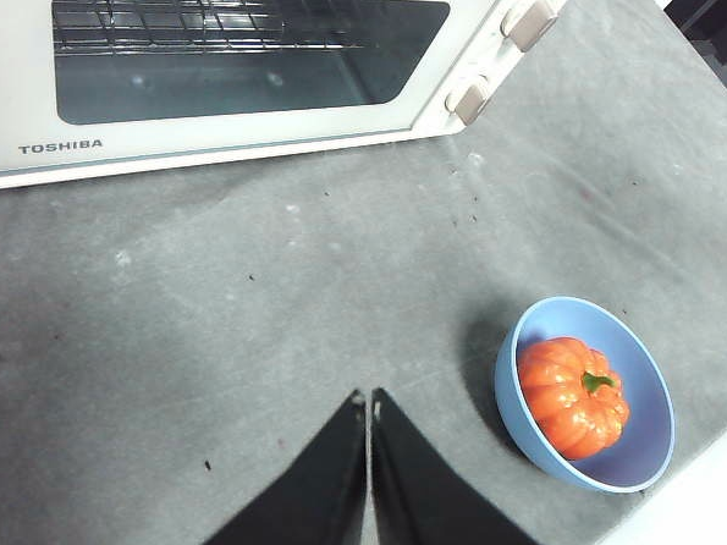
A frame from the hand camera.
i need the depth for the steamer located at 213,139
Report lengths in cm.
Approximately 36.2cm.
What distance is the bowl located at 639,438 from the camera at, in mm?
About 400mm.
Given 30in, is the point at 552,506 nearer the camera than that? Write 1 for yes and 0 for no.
1
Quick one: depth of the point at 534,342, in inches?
16.8in.
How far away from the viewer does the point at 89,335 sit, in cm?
Around 31.7cm.
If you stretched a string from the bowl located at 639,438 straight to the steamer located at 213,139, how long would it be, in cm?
Best guess: 36.3cm.
